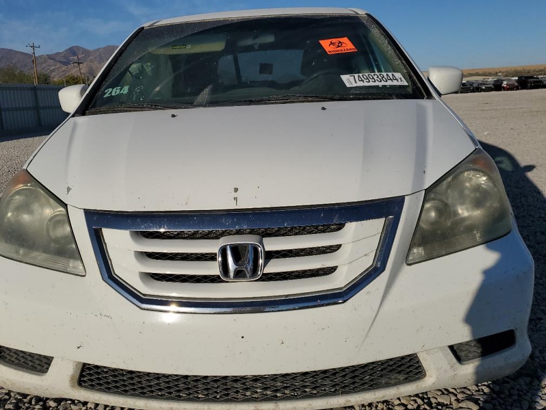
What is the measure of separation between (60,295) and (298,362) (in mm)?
781

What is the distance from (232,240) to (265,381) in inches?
18.1

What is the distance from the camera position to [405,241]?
1.58 meters

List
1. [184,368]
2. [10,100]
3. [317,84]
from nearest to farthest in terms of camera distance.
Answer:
1. [184,368]
2. [317,84]
3. [10,100]

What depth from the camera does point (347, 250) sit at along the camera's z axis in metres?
1.57

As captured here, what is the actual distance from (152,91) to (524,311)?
2045mm

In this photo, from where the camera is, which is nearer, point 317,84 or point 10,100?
point 317,84

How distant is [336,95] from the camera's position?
2352 mm

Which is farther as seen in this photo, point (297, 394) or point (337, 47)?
point (337, 47)

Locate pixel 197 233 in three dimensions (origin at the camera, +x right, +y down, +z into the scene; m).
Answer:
(-0.24, 0.09, 1.60)

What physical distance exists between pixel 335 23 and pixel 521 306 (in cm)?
196

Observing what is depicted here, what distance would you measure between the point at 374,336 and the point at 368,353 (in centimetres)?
6

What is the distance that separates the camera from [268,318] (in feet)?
4.89

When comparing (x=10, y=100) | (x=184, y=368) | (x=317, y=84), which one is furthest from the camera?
(x=10, y=100)

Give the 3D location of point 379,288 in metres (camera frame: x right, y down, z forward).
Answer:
(0.32, 0.25, 1.53)

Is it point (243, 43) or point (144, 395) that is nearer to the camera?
point (144, 395)

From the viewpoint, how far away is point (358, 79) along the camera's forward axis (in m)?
2.46

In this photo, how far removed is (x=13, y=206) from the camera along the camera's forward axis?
183 centimetres

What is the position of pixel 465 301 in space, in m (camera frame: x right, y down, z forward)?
(0.60, 0.30, 1.58)

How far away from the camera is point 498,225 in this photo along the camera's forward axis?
5.63 feet

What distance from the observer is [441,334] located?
62.4 inches

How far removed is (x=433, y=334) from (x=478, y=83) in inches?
2190

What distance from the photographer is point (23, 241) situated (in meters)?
1.76
